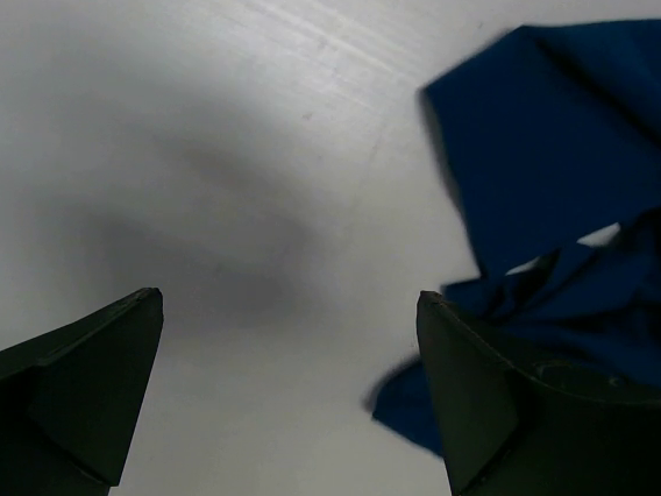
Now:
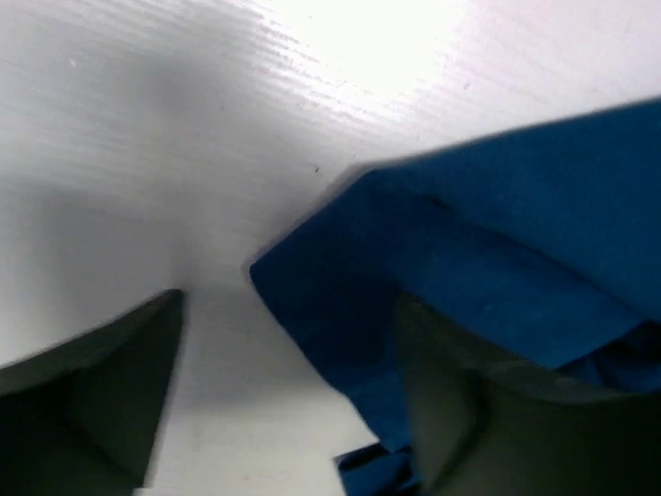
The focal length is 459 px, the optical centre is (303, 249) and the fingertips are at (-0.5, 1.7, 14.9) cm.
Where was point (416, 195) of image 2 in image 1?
[549, 50]
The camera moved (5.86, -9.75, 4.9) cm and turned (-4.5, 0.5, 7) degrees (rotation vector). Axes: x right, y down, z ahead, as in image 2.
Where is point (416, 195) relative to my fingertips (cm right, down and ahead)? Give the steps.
In image 1: (549, 50)
Lens distortion: small
Without the rotation = (549, 50) rotated by (4.5, -0.5, -7) degrees = (525, -23)
Disparity in y = -23 - 195 = -218 px
Pixels from centre = -23 - 249 = -272 px
Depth = (focal length * move down - pixels from centre * move ahead) / disparity = (459 * (-9.75) - (-272) * 4.9) / (-218) = (-4475.25 - (-1332.8)) / (-218) = -3142.45 / (-218) = 14.4 cm
Right of the camera = (x - centre x) * depth / focal length = (416 - 303) * 14.4 / 459 = 3.5 cm
Down from the camera = (y - centre y) * depth / focal length = (195 - 249) * 14.4 / 459 = -1.7 cm
Offset = (right, down, depth) - fingertips = (3.5, -1.7, 14.4) - (-0.5, 1.7, 14.9) = (4.0, -3.4, -0.5) cm
Would closing now pinch that exact spot? no
